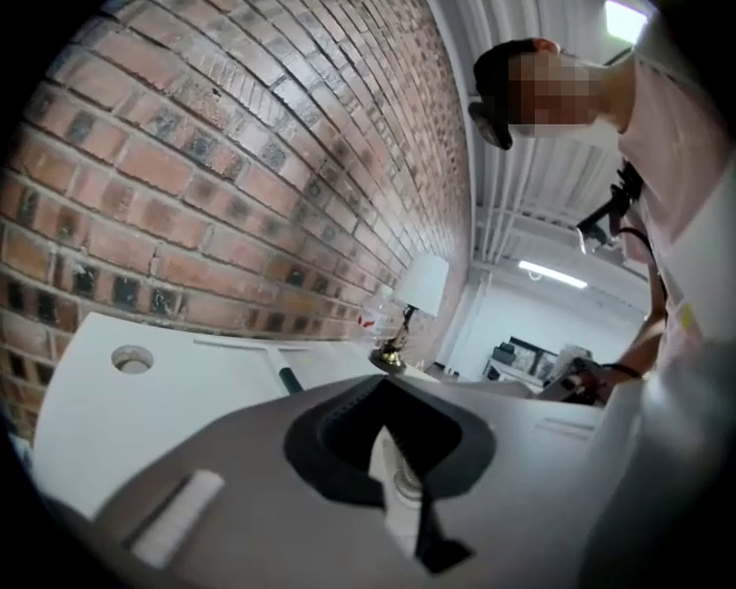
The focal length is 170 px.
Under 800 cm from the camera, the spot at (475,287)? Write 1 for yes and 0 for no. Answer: 1
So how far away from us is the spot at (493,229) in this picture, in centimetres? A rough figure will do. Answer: ~221 cm
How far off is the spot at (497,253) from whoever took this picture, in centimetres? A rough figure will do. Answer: ~277 cm
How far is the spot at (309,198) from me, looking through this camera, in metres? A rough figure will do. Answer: ~0.33 m
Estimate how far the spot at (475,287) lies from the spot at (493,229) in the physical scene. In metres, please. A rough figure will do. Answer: ~1.58 m
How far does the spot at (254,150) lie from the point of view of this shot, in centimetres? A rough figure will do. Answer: ~21 cm
